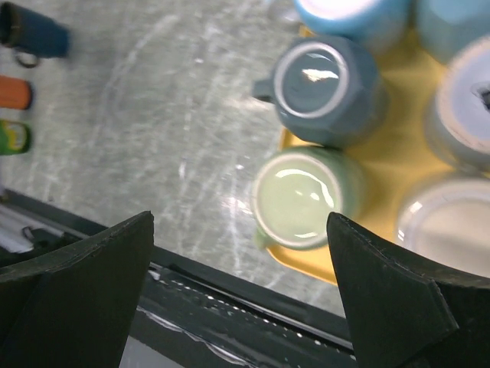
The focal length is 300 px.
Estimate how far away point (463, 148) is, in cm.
18.0
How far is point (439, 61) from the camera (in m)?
0.25
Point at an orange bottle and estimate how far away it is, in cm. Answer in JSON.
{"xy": [16, 91], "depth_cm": 52.7}
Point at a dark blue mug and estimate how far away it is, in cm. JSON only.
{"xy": [29, 32], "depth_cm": 43.6}
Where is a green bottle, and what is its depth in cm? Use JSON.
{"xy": [14, 133], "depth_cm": 53.8}
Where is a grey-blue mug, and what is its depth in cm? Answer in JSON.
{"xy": [325, 88], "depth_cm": 18.9}
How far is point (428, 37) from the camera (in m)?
0.22
